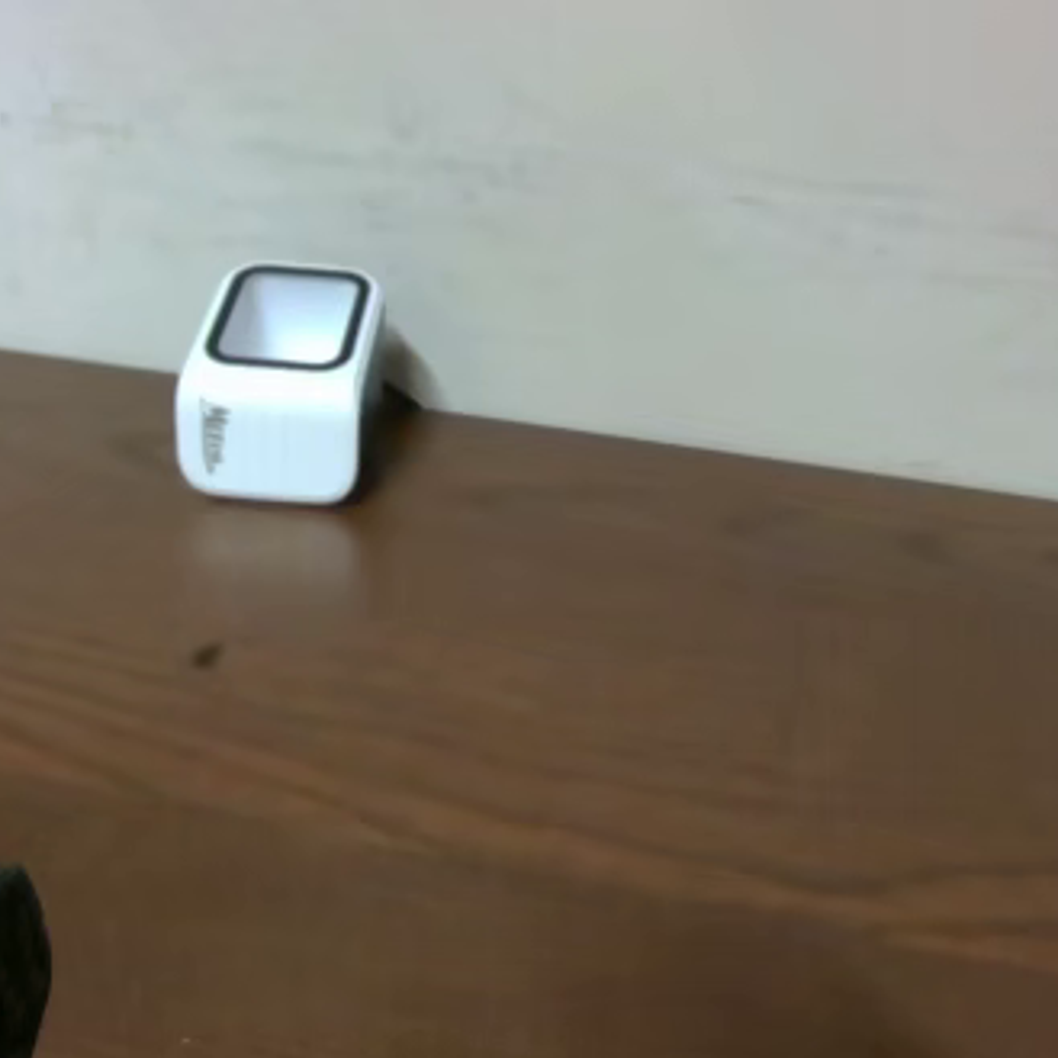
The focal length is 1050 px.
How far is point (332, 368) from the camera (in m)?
0.49
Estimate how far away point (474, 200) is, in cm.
56.4
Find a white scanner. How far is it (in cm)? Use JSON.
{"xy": [278, 397], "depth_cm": 48.2}
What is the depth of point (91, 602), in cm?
42.6
